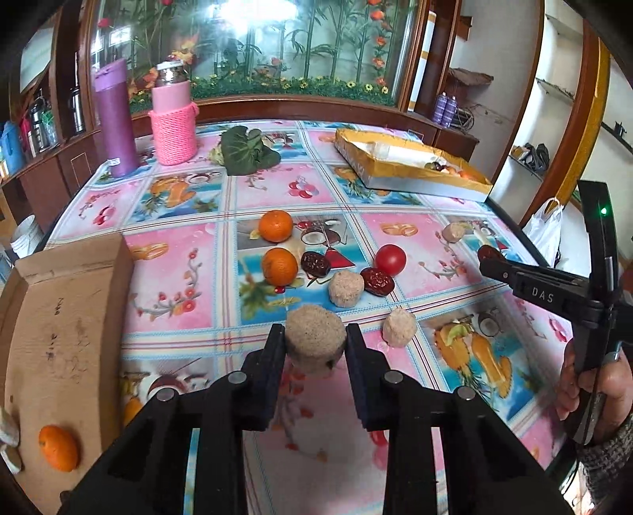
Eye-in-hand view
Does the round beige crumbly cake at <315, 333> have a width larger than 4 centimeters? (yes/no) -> no
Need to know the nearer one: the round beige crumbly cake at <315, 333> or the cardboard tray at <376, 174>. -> round beige crumbly cake
